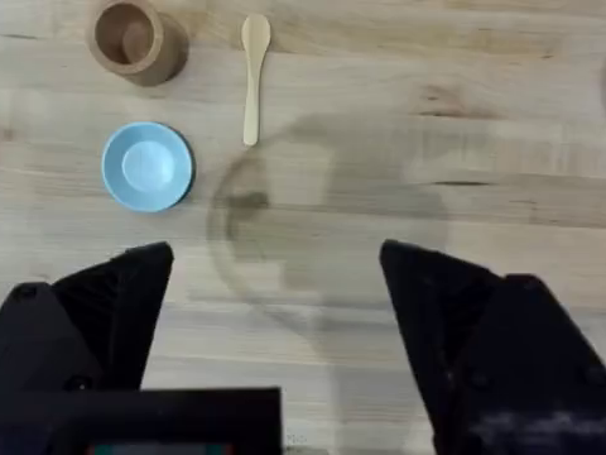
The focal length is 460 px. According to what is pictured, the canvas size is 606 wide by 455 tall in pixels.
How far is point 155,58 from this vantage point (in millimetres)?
341

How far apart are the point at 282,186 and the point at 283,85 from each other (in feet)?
0.289

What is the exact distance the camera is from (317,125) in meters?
0.408

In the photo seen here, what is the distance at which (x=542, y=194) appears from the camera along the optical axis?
0.432 meters

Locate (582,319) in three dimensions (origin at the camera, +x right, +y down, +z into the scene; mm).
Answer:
(261, 86, 453)

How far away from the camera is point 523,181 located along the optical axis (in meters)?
0.429

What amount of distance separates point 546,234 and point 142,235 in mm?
368

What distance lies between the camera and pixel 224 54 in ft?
1.292

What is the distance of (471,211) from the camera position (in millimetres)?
430

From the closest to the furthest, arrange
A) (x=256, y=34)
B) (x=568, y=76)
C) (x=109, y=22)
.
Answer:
(x=109, y=22), (x=256, y=34), (x=568, y=76)

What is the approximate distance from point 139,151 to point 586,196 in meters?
0.403

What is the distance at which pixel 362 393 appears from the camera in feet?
1.473

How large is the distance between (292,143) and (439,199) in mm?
142

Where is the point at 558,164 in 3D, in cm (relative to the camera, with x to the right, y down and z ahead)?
(22.8, -5.6, 43.0)

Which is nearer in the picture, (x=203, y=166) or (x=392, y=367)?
(x=203, y=166)

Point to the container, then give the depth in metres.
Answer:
[129,39], 0.374 metres

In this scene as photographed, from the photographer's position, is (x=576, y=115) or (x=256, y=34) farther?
(x=576, y=115)

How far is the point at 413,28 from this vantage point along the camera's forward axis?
403mm
